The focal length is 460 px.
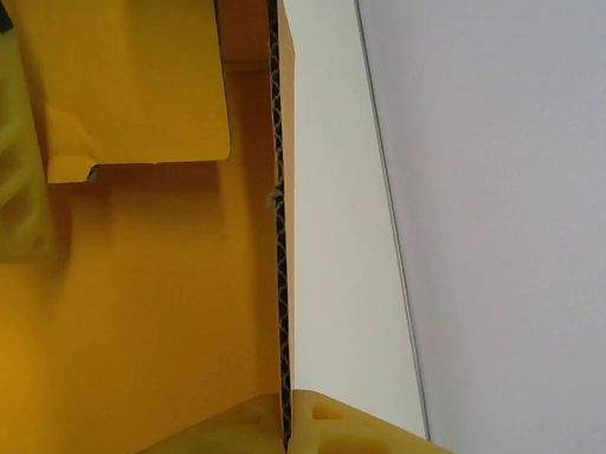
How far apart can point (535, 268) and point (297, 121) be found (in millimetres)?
296

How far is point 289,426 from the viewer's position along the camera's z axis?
73 mm

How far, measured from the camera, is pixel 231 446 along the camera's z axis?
7.0 cm

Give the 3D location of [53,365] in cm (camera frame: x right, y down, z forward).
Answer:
(-7.6, 4.2, 13.4)

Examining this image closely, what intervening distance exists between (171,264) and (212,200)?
2.3cm

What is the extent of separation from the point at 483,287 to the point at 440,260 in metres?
0.058

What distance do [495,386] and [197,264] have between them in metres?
0.491

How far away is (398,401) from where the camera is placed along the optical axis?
1.740 feet

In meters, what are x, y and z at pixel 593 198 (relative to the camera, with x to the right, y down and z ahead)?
(0.286, -0.028, 0.470)

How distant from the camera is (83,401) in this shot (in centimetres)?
13.3

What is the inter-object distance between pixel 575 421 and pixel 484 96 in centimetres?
35.8

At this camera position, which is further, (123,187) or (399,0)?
(399,0)

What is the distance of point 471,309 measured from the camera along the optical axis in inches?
21.48

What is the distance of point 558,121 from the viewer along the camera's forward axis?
19.29 inches

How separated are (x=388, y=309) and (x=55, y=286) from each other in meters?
0.455

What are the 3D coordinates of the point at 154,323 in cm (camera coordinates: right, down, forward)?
(-4.5, 2.9, 13.6)

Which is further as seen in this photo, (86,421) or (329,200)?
(329,200)

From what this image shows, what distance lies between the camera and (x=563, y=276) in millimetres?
485

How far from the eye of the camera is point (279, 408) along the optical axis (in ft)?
0.270

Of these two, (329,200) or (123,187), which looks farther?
(329,200)

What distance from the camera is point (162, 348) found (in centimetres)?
13.5
